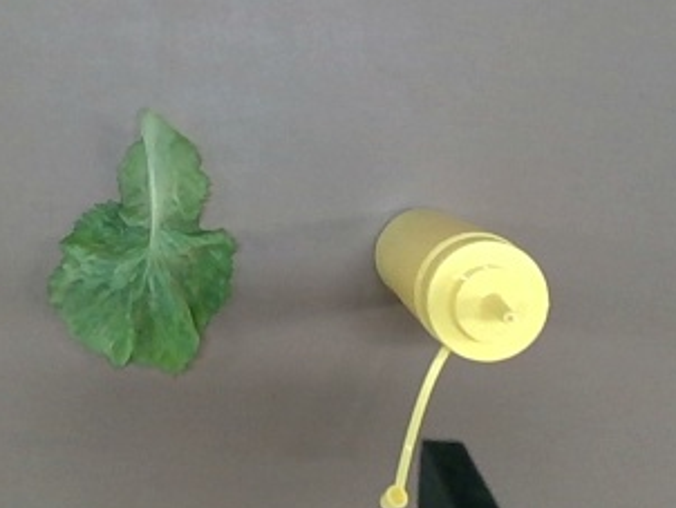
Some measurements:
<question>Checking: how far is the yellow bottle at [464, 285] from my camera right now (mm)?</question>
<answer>Around 441 mm.</answer>
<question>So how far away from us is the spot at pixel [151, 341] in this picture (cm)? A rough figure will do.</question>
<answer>Around 59 cm.</answer>
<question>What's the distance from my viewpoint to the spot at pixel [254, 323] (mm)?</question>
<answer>Around 605 mm.</answer>
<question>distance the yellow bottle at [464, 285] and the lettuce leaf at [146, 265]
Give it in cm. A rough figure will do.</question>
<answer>Around 23 cm.</answer>
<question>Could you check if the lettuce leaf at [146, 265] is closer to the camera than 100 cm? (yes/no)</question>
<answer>Yes.</answer>
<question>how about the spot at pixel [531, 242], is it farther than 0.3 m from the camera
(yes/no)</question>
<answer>Yes.</answer>
